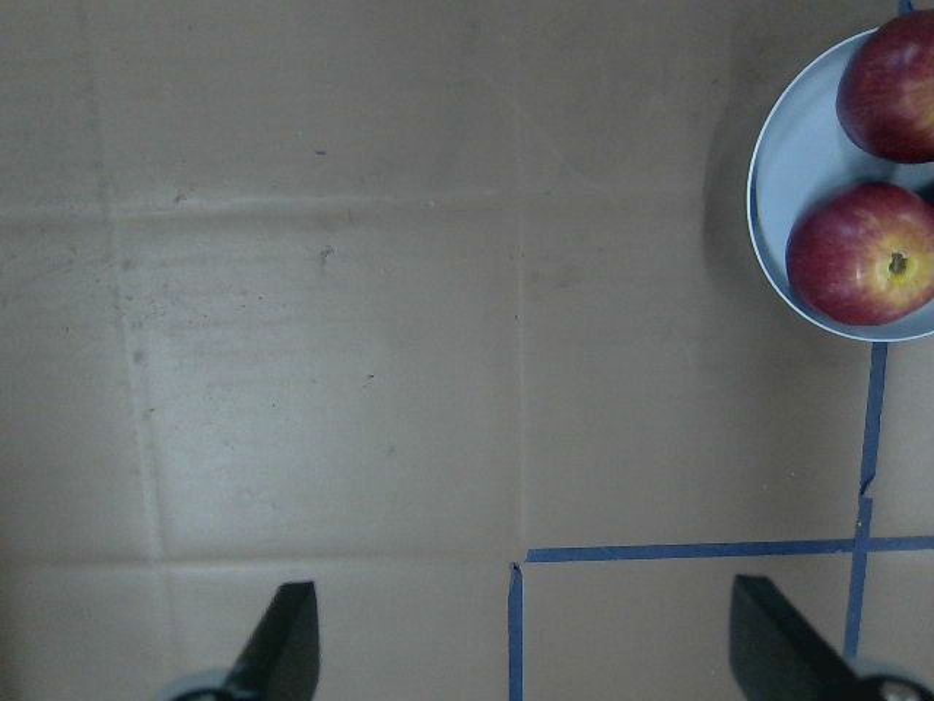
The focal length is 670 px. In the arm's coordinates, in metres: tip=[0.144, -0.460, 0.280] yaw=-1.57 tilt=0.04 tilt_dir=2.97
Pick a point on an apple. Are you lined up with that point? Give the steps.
Apple: at (861, 249)
Going straight down, the gripper lands at: (493, 383)
Offset right in the picture: about 0.194 m
Offset up in the picture: about 0.082 m
Picture right, in the arm's axes = (cos(yaw), sin(yaw)) = (cos(-1.57), sin(-1.57)) = (0.001, -1.000)
Picture up, in the arm's axes = (-sin(yaw), cos(yaw)) = (1.000, 0.001)
Move = offset right * picture right + offset up * picture up = 0.194 * (0.001, -1.000) + 0.082 * (1.000, 0.001) = (0.082, -0.194) m
New position = tip + move = (0.144, -0.460) + (0.082, -0.194) = (0.226, -0.654) m
Length of the move = sqrt(0.082^2 + (-0.194)^2) = 0.211 m
Lined up (within 0.02 m)? 0.211 >= 0.02, so no
